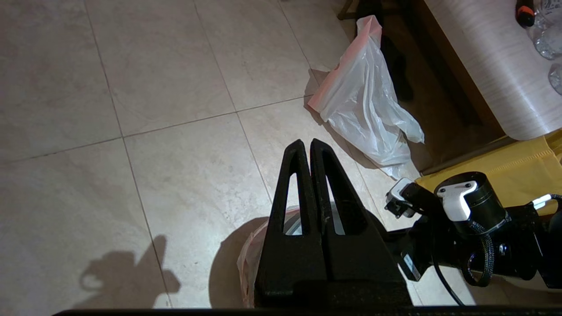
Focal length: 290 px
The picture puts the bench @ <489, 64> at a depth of 602 millimetres.
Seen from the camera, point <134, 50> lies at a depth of 823 millimetres.
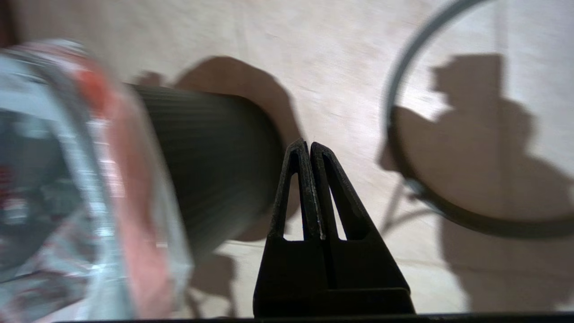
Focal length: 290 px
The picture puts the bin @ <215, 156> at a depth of 295 millimetres.
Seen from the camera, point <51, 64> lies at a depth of 196 millimetres.
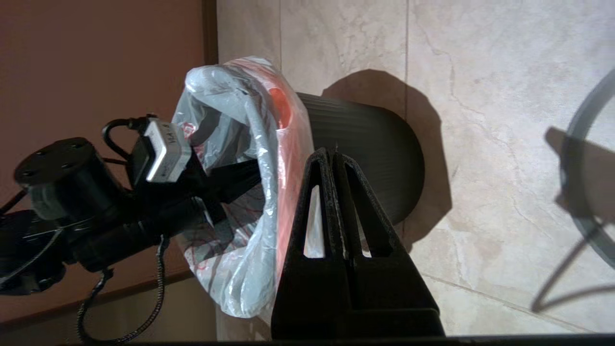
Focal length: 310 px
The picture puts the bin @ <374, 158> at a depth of 357 millimetres.
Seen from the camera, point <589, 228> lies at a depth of 303 millimetres.
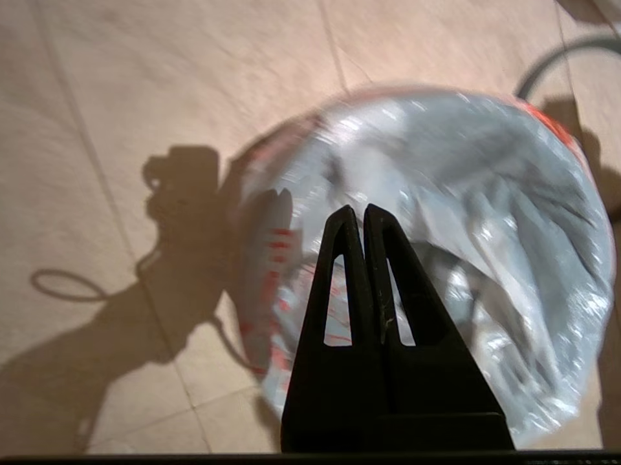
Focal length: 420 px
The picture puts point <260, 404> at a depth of 552 millimetres.
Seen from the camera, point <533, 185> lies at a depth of 276 millimetres.
